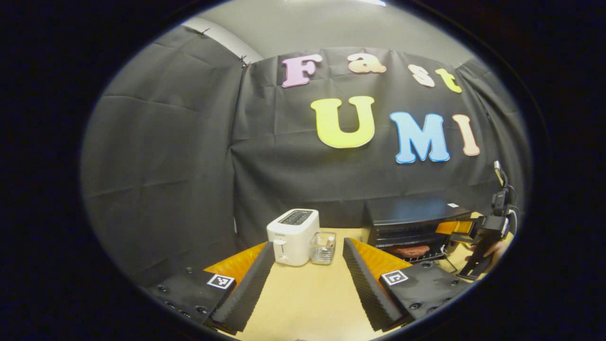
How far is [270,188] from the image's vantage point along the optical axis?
2.749 feet

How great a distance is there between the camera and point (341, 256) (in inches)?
19.51

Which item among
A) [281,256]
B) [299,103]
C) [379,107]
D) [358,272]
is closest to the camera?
[358,272]

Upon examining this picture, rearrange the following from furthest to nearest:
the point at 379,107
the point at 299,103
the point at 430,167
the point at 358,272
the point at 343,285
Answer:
the point at 299,103, the point at 379,107, the point at 430,167, the point at 343,285, the point at 358,272

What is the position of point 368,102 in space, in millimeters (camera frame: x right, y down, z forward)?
(372, -465, 721)

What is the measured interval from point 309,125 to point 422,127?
664 mm

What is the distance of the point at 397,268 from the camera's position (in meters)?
0.072

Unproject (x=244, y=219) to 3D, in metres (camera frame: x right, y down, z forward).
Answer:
(-0.383, 0.342, 0.891)

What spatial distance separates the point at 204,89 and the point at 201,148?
43.4cm

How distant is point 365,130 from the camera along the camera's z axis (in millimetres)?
720

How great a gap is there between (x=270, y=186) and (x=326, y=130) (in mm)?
464

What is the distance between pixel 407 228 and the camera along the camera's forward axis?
31.2cm

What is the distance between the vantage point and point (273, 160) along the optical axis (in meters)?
0.822

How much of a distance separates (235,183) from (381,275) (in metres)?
0.906

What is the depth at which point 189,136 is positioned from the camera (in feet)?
1.899

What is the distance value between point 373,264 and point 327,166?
69.4 cm

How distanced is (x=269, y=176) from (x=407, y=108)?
36.71 inches

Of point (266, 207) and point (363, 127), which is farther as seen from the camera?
point (266, 207)

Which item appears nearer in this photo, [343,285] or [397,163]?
[343,285]

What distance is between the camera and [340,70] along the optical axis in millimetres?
784

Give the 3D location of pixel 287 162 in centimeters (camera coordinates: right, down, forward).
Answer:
(-8.6, -6.7, 81.3)

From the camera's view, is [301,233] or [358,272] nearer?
[358,272]

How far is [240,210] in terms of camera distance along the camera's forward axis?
2.900 ft
